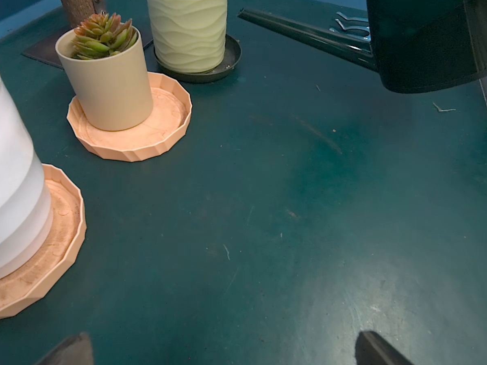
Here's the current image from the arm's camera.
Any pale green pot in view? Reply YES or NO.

YES.

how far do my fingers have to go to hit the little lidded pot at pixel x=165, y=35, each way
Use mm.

Can't see any little lidded pot.

